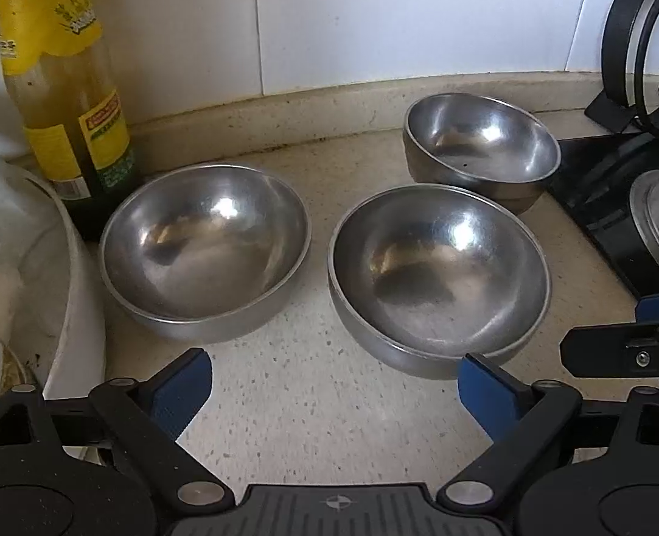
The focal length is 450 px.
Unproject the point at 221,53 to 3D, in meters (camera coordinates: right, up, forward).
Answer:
(-0.082, 0.159, 0.308)

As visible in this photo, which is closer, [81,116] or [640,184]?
[81,116]

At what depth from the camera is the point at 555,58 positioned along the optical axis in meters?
0.400

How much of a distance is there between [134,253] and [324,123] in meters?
0.200

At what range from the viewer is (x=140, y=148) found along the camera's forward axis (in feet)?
1.071

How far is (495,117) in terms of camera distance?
0.320 m

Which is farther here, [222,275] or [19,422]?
[222,275]

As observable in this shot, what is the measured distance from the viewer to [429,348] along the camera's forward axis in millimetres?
215

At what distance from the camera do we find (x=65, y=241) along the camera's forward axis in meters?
0.227

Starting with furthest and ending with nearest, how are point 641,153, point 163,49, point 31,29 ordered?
1. point 641,153
2. point 163,49
3. point 31,29

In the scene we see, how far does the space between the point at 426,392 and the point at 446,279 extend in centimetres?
6.2

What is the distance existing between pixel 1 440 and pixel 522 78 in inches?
18.57

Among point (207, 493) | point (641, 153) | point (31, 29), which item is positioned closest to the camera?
point (207, 493)

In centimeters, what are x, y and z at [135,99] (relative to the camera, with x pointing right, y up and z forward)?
(-14.9, 12.8, 31.0)

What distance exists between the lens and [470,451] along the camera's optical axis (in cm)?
21.0

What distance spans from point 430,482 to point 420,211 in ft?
0.481

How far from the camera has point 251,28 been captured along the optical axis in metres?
0.301

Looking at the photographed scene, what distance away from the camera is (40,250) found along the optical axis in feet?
0.733

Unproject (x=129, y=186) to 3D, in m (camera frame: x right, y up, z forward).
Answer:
(-0.137, 0.055, 0.289)

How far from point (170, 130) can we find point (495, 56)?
0.302 m

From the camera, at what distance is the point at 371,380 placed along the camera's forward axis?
238 millimetres

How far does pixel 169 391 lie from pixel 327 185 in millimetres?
254

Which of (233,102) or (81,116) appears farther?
(233,102)
